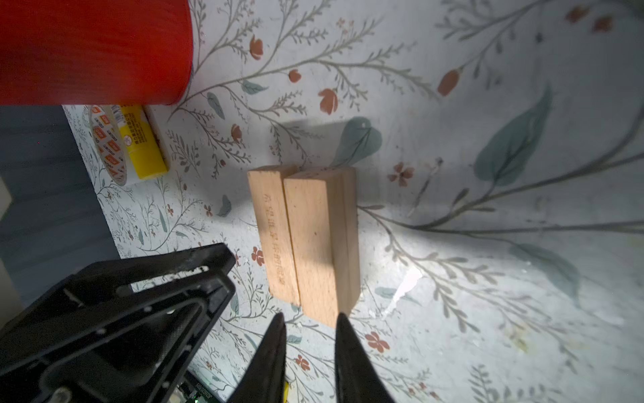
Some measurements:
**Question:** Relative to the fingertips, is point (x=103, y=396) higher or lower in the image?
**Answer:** Lower.

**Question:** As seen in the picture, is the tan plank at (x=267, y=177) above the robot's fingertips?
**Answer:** Yep.

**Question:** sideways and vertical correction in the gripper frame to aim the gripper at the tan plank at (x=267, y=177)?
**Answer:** Left: 0.8 inches; up: 1.7 inches.

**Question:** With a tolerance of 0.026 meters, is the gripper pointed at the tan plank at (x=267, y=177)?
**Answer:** Nope.

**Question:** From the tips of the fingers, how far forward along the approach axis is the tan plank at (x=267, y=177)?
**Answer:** 1.8 inches.

